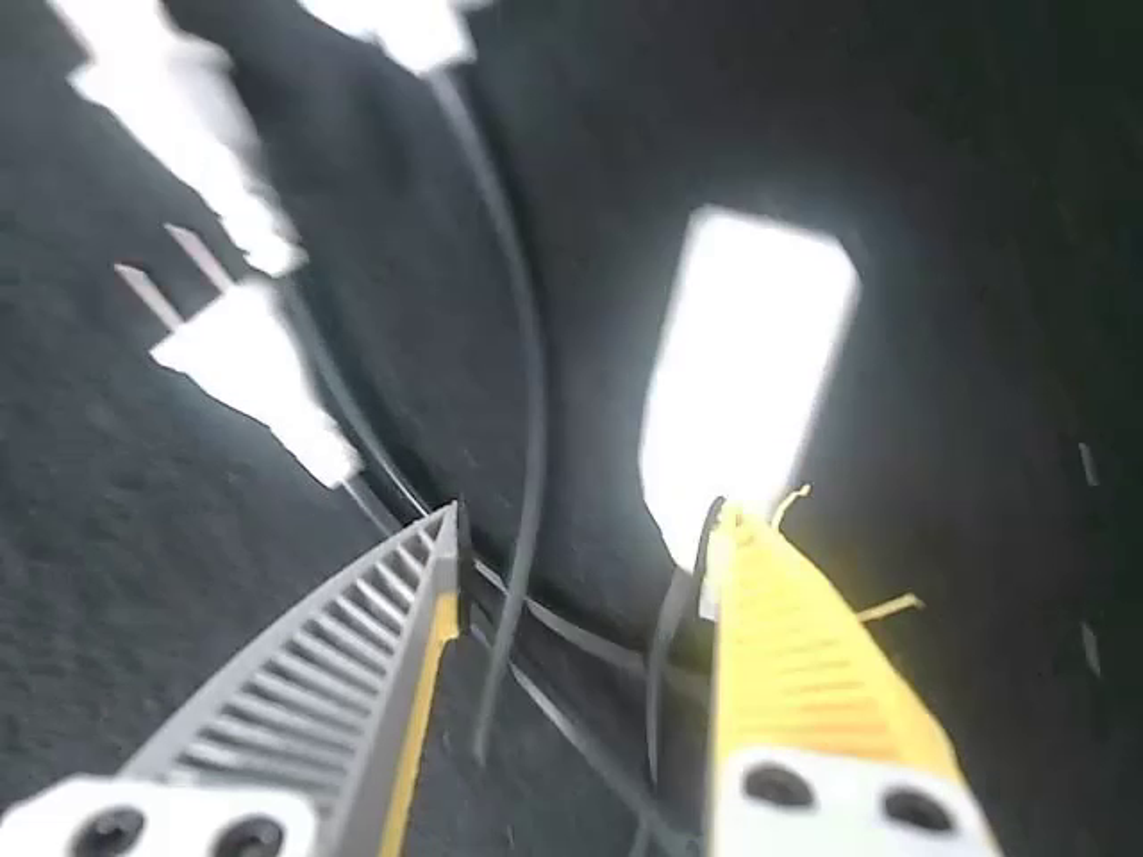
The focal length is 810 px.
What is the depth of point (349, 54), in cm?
14.2
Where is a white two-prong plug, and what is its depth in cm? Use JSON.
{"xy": [243, 357], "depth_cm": 14.7}
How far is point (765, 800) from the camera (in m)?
0.078
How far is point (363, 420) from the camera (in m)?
0.158
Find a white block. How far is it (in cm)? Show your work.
Location: (740, 365)
Edge pixels: (650, 375), (814, 417)
Apparent size = sqrt((814 - 650)**2 + (417 - 375)**2) = 169 px
Actual size ~ 3.1 cm
Distance = focal length * actual size / apparent size = 810 * 3.1 / 169 = 14.9 cm
